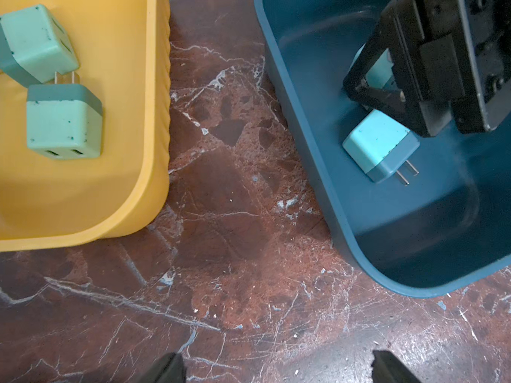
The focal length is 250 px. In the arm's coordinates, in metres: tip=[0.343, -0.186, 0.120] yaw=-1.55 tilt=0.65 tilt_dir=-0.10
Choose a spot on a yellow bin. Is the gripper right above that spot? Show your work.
Yellow bin: pixel (3, 198)
Going straight down, the gripper lands at: (265, 314)
Error right in the picture ≈ -0.202 m
Error up in the picture ≈ 0.085 m
Picture right, in the arm's axes = (cos(yaw), sin(yaw)) = (cos(-1.55), sin(-1.55)) = (0.021, -1.000)
Picture up, in the arm's axes = (-sin(yaw), cos(yaw)) = (1.000, 0.021)
Move = error right × picture right + error up × picture up = -0.202 × (0.021, -1.000) + 0.085 × (1.000, 0.021) = (0.081, 0.204) m
New position = tip + move = (0.343, -0.186) + (0.081, 0.204) = (0.424, 0.018) m
Distance to move = √(0.081² + 0.204²) = 0.219 m
Lined up (within 0.02 m)? 0.219 ≥ 0.02, so no
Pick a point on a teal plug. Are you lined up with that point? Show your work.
Teal plug: pixel (65, 115)
Going straight down, the gripper lands at: (265, 314)
Error right in the picture ≈ -0.146 m
Error up in the picture ≈ 0.137 m
Picture right, in the arm's axes = (cos(yaw), sin(yaw)) = (cos(-1.55), sin(-1.55)) = (0.021, -1.000)
Picture up, in the arm's axes = (-sin(yaw), cos(yaw)) = (1.000, 0.021)
Move = error right × picture right + error up × picture up = -0.146 × (0.021, -1.000) + 0.137 × (1.000, 0.021) = (0.134, 0.149) m
New position = tip + move = (0.343, -0.186) + (0.134, 0.149) = (0.477, -0.037) m
Distance to move = √(0.134² + 0.149²) = 0.200 m
Lined up (within 0.02 m)? 0.200 ≥ 0.02, so no
